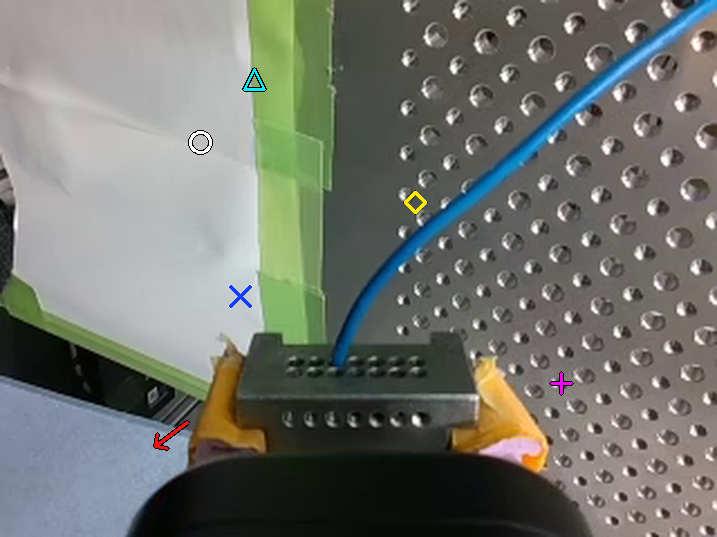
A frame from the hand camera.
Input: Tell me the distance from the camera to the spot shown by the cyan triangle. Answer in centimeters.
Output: About 31.0 centimeters.
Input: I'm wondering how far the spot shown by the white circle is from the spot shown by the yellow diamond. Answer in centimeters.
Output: About 12.6 centimeters.
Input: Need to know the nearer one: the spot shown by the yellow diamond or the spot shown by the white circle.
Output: The spot shown by the yellow diamond.
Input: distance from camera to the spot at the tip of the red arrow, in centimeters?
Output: About 48.5 centimeters.
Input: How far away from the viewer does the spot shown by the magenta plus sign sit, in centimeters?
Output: About 31.9 centimeters.
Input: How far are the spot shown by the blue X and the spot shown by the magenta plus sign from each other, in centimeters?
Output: About 18.9 centimeters.
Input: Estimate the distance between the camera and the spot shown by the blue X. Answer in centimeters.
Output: About 40.1 centimeters.
